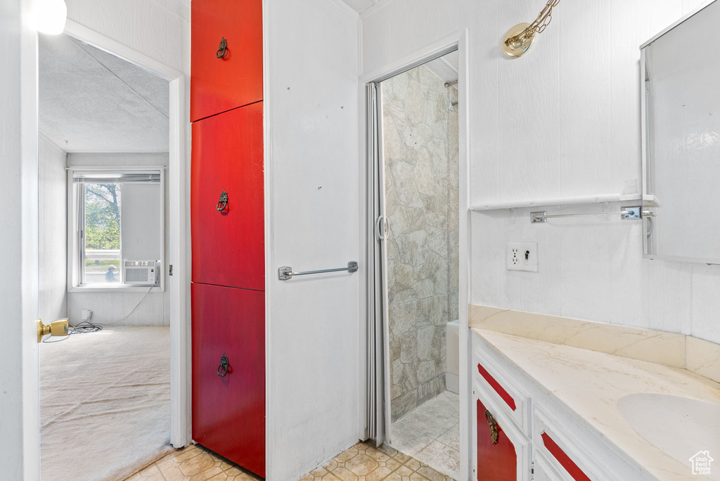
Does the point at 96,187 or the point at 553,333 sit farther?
the point at 96,187

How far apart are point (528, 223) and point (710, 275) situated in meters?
0.55

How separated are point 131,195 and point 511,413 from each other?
17.5 ft

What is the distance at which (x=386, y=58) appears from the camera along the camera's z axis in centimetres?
193

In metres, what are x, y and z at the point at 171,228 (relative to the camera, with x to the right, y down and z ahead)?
(-1.04, -0.06, 1.99)

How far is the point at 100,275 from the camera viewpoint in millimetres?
5004

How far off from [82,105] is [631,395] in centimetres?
453

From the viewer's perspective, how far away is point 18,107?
0.67m

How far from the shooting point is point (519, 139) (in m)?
1.46

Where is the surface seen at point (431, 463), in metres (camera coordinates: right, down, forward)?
(0.37, 1.14, 1.84)

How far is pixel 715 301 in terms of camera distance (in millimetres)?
1015

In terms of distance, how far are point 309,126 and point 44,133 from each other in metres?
4.29

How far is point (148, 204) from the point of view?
492 centimetres

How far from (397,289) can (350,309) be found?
457 mm

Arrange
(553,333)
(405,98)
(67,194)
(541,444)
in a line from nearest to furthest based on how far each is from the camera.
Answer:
(541,444) < (553,333) < (405,98) < (67,194)

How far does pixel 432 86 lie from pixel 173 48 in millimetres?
1747

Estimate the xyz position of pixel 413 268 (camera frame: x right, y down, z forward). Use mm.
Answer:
(367, 192, 2492)

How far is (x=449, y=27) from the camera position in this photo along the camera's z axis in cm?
167

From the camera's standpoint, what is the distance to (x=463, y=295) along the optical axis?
1.62 m

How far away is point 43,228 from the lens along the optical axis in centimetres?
440

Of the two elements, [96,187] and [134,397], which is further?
[96,187]

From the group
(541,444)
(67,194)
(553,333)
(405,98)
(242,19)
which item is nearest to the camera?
(541,444)

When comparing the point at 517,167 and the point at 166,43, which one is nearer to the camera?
the point at 517,167
